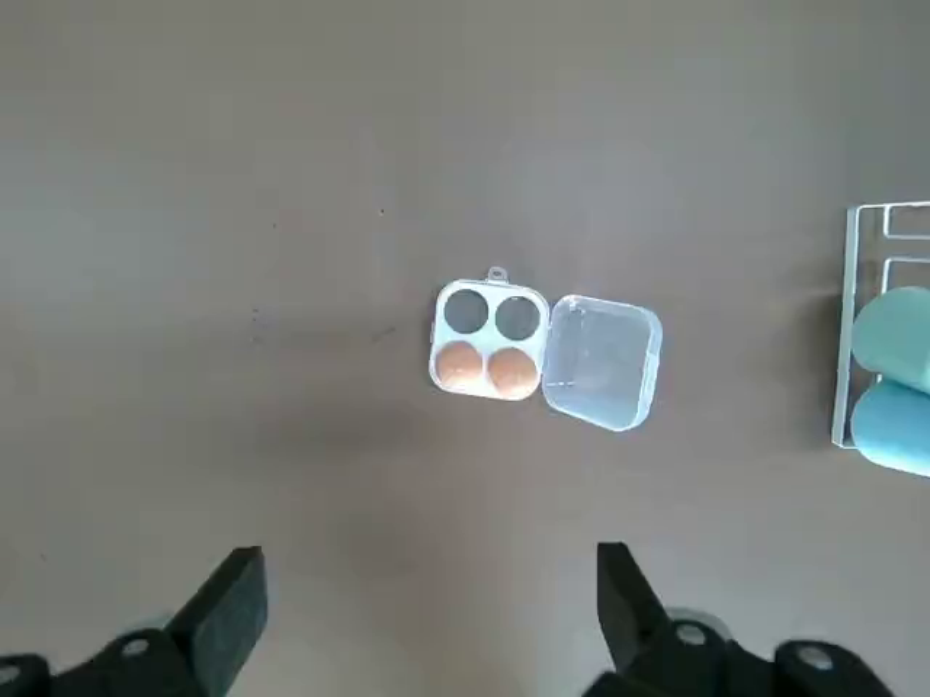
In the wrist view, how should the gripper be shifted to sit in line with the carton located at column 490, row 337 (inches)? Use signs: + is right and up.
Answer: +1.1, +1.0
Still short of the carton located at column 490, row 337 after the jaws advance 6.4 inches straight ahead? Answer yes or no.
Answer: Yes.
